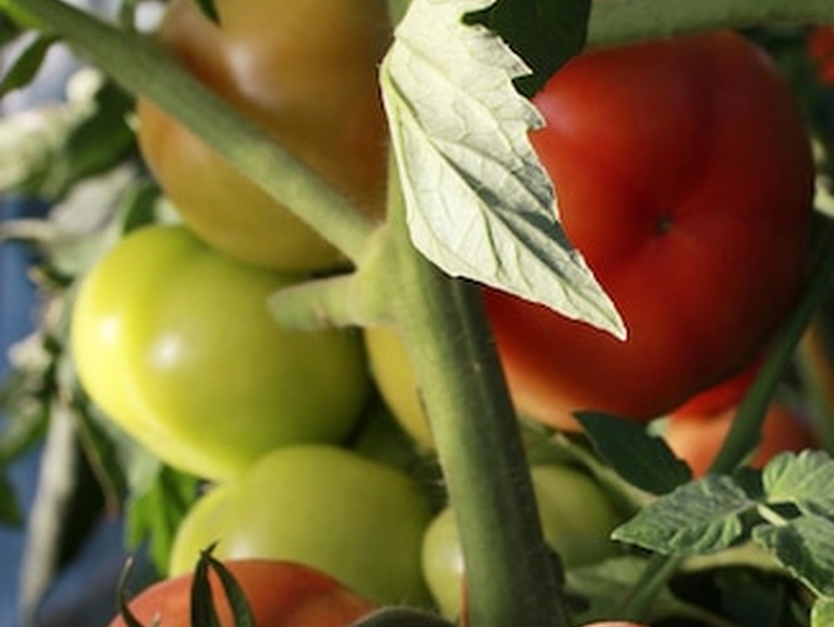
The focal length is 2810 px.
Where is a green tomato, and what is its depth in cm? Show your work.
Position in the image: (208, 357)
Edges: (78, 290), (351, 426)
Apparent span = √((351 − 78)² + (426 − 290)²) = 305 px
True span ≈ 7.3 cm
Distance from the camera = focal length × true span / apparent span = 2810 × 7.3 / 305 = 67.3 cm
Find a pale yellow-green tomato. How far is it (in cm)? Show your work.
Position in the image: (318, 520)
Edges: (188, 510), (423, 531)
Apparent span = √((423 − 188)² + (531 − 510)²) = 236 px
True span ≈ 5.4 cm
Distance from the camera = focal length × true span / apparent span = 2810 × 5.4 / 236 = 64.3 cm
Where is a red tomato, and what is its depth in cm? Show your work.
Position in the image: (666, 226)
Edges: (605, 410), (727, 31)
Apparent span = √((727 − 605)² + (410 − 31)²) = 398 px
True span ≈ 8.8 cm
Distance from the camera = focal length × true span / apparent span = 2810 × 8.8 / 398 = 62.1 cm
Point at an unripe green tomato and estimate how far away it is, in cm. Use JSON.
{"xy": [280, 88], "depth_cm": 62.4}
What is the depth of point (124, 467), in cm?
74.6
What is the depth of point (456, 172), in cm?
47.1
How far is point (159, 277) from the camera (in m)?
0.68
